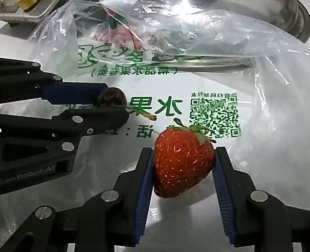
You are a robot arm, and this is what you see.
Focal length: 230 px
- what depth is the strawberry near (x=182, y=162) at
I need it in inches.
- 4.2 inches
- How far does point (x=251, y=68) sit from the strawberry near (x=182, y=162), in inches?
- 5.7 inches
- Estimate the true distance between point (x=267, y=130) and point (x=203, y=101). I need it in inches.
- 2.5 inches
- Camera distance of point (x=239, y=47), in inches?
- 5.8 inches
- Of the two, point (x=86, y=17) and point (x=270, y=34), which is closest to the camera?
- Point (x=270, y=34)
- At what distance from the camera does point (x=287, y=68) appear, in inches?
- 5.1 inches
